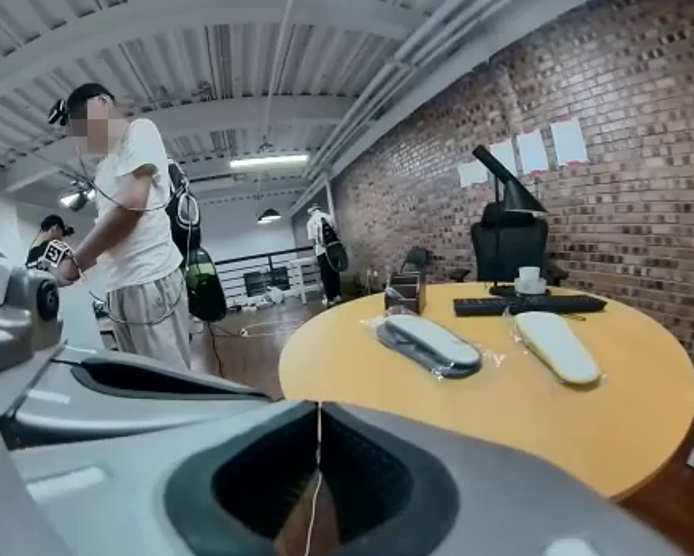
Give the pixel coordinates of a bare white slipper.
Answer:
[558,348]

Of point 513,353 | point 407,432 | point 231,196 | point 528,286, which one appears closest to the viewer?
point 407,432

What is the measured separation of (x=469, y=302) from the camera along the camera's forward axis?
67.4 centimetres

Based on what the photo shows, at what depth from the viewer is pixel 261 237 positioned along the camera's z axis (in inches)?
189.56

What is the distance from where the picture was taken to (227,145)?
345.0cm

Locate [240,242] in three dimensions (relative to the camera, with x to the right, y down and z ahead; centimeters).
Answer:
(-220.3, -75.8, 464.9)

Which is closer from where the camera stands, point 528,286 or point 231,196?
point 528,286

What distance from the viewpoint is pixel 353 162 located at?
3.978 meters

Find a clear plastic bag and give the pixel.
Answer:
[431, 345]

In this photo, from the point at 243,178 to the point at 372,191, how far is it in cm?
269.0

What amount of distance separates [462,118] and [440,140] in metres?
0.350

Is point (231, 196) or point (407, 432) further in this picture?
point (231, 196)

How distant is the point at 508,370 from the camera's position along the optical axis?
1.178 feet

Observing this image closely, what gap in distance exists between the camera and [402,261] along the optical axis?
10.747 feet

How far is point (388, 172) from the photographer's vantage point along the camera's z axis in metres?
3.171

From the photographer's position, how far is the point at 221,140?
3.227 meters

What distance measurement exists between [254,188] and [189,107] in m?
2.475

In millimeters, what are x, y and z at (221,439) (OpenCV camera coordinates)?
(-40, 53, 62)

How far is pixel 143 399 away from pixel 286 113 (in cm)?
339.4
